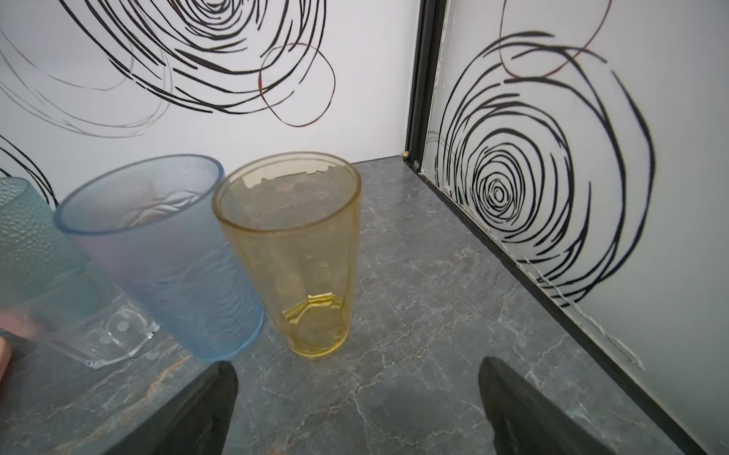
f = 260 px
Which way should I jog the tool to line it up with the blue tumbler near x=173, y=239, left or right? Easy: left.
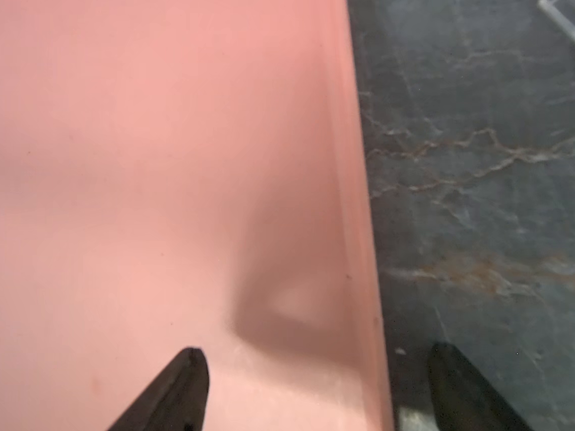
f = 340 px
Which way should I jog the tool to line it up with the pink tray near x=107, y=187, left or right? Easy: left.
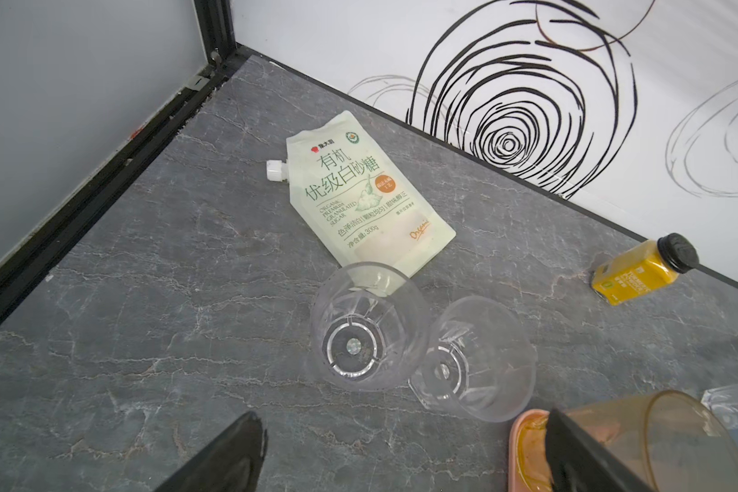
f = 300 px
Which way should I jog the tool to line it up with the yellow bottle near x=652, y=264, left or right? Easy: right.
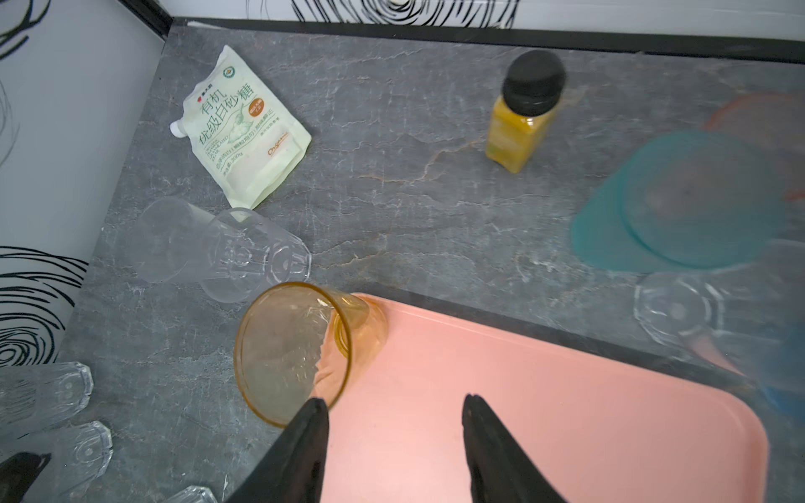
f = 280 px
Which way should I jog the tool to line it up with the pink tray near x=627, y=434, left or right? Easy: right.
